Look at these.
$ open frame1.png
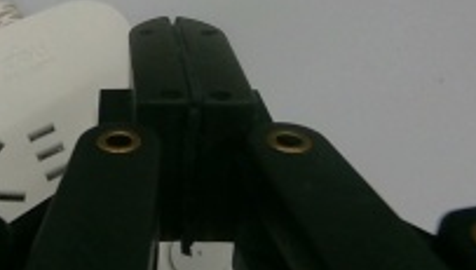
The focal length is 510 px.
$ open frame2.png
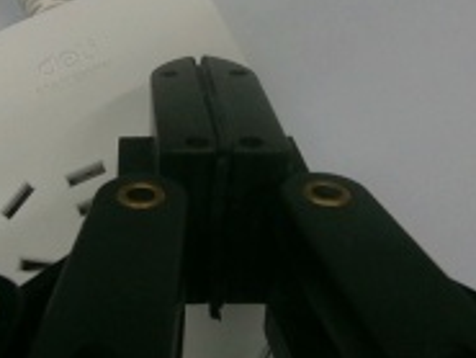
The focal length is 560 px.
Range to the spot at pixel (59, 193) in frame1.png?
about 2.5 inches
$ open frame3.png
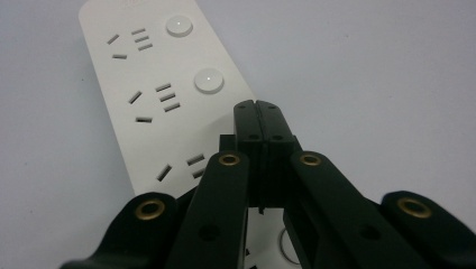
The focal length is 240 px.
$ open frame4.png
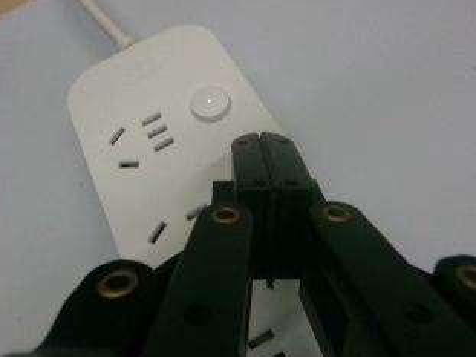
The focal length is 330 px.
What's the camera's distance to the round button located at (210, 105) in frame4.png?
about 4.8 inches
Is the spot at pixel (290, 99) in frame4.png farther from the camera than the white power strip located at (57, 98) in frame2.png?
yes
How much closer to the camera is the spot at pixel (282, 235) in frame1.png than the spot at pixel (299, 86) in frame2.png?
3.2 inches
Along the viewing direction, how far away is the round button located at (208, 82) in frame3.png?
about 4.8 inches
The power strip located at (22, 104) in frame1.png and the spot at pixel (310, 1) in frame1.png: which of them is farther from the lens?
the spot at pixel (310, 1) in frame1.png
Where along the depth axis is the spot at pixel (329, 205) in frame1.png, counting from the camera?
about 2.7 inches
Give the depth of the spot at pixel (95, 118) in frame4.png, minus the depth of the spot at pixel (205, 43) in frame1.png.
1.1 inches
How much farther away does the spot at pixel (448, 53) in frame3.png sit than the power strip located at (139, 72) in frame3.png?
about 2.1 inches
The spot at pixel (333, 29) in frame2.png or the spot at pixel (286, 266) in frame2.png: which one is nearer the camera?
the spot at pixel (286, 266) in frame2.png
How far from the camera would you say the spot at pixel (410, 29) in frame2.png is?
about 6.1 inches
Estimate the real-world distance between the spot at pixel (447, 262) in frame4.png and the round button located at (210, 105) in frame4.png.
about 3.5 inches
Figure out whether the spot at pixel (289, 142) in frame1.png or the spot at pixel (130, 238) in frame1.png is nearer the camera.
the spot at pixel (130, 238) in frame1.png
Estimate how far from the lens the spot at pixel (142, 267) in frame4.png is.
about 2.5 inches
